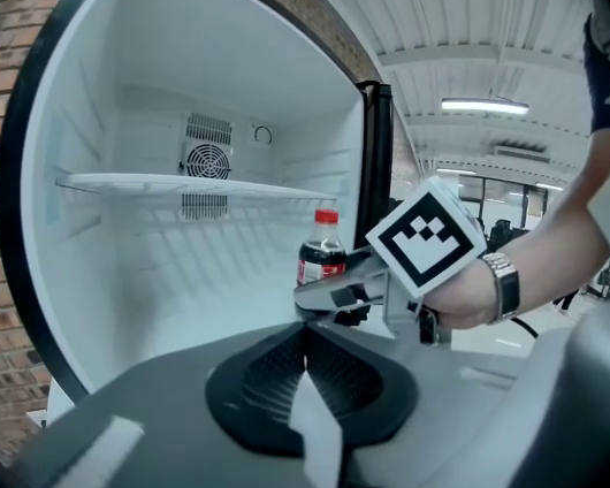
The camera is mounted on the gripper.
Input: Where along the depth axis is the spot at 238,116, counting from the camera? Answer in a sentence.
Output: Measured from the camera, the spot at 238,116 is 295 millimeters away.
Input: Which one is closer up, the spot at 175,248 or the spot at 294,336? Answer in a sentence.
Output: The spot at 175,248 and the spot at 294,336 differ in depth, and the closer of them is the spot at 294,336.
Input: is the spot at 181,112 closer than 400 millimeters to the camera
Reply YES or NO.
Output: YES
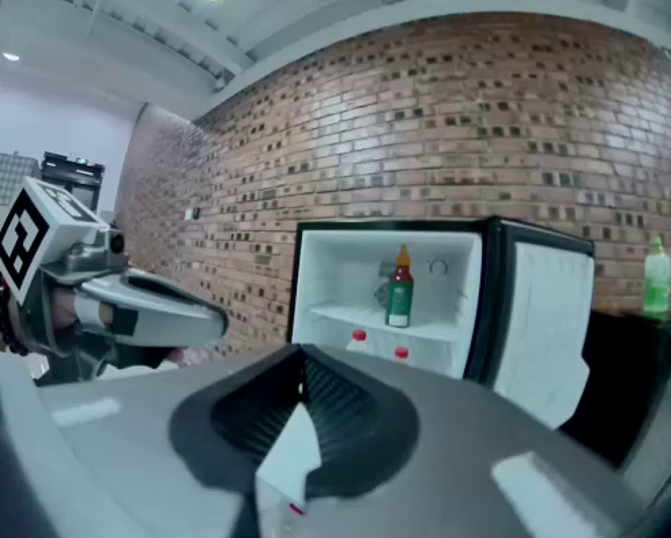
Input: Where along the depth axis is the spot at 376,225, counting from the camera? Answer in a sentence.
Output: Measured from the camera, the spot at 376,225 is 420 millimeters away.
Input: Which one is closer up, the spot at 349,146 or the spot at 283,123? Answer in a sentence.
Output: The spot at 349,146 and the spot at 283,123 differ in depth, and the closer of them is the spot at 349,146.
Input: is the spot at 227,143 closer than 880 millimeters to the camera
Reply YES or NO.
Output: NO
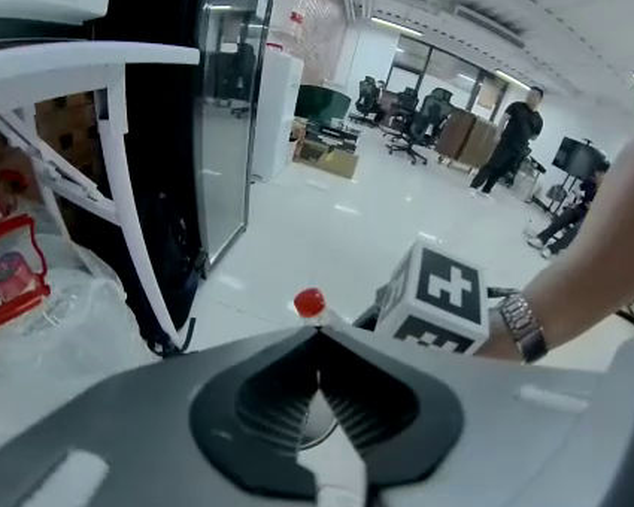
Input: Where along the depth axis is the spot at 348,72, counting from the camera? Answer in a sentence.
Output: Measured from the camera, the spot at 348,72 is 3809 millimeters away.
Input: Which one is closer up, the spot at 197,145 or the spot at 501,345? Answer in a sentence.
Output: The spot at 197,145 and the spot at 501,345 differ in depth, and the closer of them is the spot at 501,345.
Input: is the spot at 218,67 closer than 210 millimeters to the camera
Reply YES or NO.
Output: NO
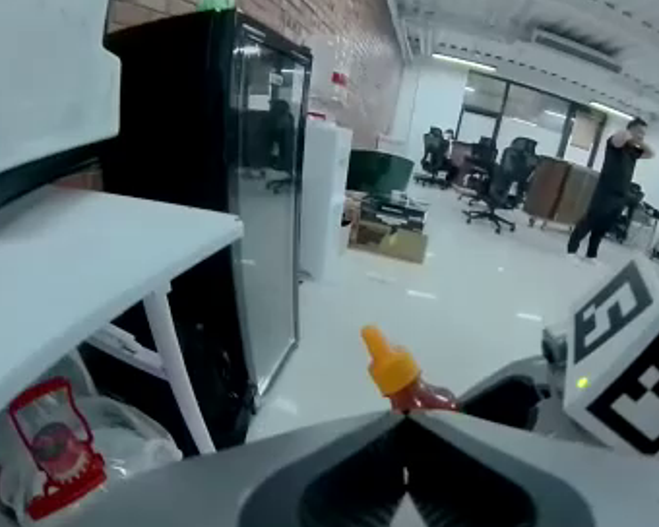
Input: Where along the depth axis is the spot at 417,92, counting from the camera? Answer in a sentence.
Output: Measured from the camera, the spot at 417,92 is 4434 millimeters away.
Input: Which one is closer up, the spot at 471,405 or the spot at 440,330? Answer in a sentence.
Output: The spot at 471,405 and the spot at 440,330 differ in depth, and the closer of them is the spot at 471,405.
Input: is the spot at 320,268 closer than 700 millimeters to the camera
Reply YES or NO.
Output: NO
